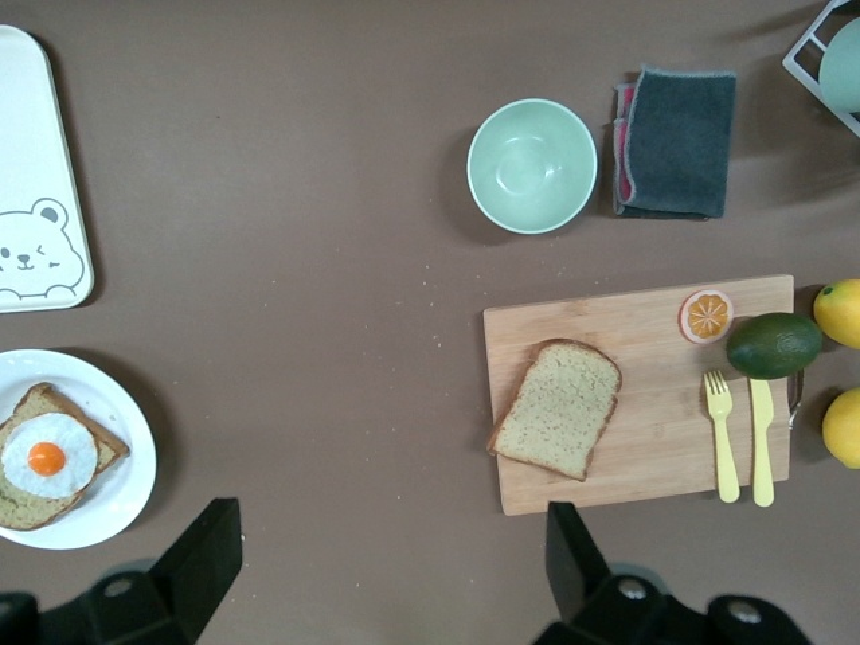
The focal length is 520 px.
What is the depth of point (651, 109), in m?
0.499
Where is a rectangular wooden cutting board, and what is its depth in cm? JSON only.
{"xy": [655, 449], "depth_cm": 58.2}
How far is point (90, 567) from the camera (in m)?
0.608
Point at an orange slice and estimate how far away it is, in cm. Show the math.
Pixel: (706, 312)
Edges: (706, 289), (706, 343)
Size in the image = 343 - 289 = 54 px
True size: about 5.8 cm
Depth = focal length * true size / size in the image = 520 * 5.8 / 54 = 55.9 cm
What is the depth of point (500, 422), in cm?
56.2
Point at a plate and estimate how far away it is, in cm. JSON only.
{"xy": [114, 500], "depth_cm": 56.2}
